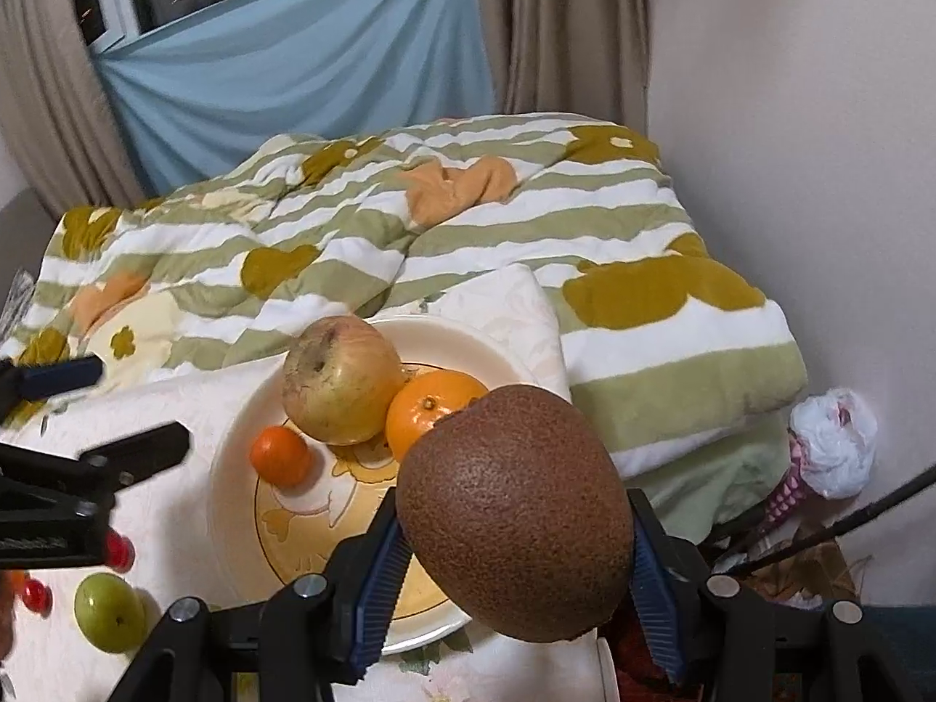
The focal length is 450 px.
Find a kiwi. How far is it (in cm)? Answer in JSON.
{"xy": [510, 499], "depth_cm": 8.5}
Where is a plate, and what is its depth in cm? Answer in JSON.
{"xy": [267, 534], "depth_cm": 22.0}
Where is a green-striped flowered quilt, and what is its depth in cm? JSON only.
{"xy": [207, 276], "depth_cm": 67.2}
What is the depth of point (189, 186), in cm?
103.3
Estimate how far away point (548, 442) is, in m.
0.091
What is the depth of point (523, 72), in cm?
101.9
